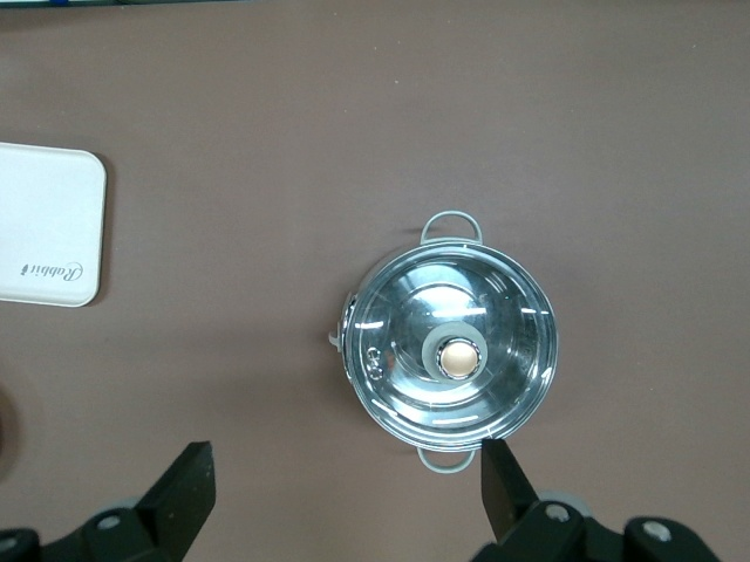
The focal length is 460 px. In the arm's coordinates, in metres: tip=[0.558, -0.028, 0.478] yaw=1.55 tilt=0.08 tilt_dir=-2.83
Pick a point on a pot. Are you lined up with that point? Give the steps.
Pot: at (455, 344)
Where the gripper would land: (375, 318)
Offset right in the picture ≈ 0.083 m
Offset up in the picture ≈ -0.015 m
Picture right, in the arm's axes = (cos(yaw), sin(yaw)) = (cos(1.55), sin(1.55)) = (0.021, 1.000)
Picture up, in the arm's axes = (-sin(yaw), cos(yaw)) = (-1.000, 0.021)
Move = offset right · picture right + offset up · picture up = 0.083 · (0.021, 1.000) + (-0.015) · (-1.000, 0.021) = (0.017, 0.083) m
Goal = tip + move = (0.558, -0.028) + (0.017, 0.083) = (0.575, 0.055) m
Distance to move = √(0.017² + 0.083²) = 0.085 m
Lined up (within 0.02 m)? 0.085 ≥ 0.02, so no
